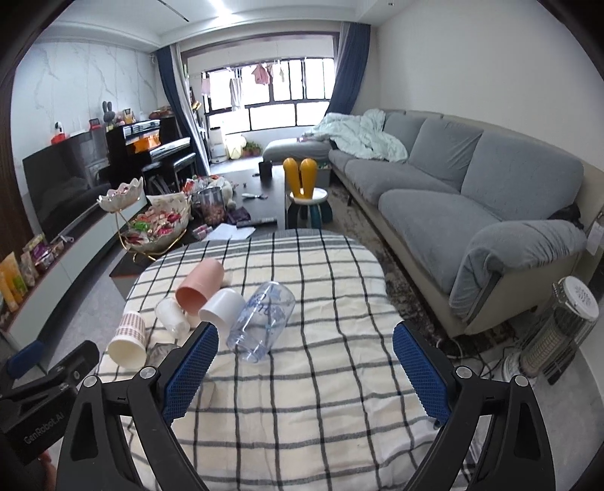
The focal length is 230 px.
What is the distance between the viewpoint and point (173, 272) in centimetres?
50.9

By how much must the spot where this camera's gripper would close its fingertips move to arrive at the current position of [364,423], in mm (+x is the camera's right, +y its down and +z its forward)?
(74, 173, 110)

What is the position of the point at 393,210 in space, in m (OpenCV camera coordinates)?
(0.417, -0.235, 1.028)

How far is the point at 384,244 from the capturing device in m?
1.454

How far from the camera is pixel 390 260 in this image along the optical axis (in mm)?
1313

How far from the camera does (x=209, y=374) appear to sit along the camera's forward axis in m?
0.304

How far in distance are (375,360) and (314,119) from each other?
4.957 metres

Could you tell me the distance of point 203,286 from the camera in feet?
1.251

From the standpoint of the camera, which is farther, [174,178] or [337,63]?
[337,63]

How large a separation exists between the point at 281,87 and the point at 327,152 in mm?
2737

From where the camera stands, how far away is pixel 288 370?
0.314m

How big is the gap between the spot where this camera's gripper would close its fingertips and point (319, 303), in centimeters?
29.5

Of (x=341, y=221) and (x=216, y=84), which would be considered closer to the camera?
(x=341, y=221)

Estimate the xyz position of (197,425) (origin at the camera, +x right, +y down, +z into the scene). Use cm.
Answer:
(-14.7, 22.6, 23.3)

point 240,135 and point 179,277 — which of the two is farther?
point 240,135

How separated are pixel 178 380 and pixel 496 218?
133.7 cm

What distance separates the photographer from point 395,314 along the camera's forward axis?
0.388 metres

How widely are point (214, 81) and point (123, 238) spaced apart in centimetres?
422.9

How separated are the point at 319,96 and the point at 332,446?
511.9 centimetres

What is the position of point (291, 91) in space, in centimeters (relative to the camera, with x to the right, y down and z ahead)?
(-27.9, -335.2, 376.4)

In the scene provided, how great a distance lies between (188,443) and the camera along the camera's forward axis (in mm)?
208

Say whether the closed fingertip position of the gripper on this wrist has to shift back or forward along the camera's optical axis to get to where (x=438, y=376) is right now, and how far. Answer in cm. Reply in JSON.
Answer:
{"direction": "back", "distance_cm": 6.3}

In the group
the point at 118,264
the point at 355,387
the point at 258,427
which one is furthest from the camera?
the point at 118,264

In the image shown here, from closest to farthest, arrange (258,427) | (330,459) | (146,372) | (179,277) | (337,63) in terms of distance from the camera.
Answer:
1. (146,372)
2. (330,459)
3. (258,427)
4. (179,277)
5. (337,63)

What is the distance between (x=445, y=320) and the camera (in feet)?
2.277

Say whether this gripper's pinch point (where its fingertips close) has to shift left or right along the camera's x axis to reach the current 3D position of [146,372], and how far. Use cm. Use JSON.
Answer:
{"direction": "left", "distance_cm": 6.0}

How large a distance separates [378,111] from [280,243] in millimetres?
2618
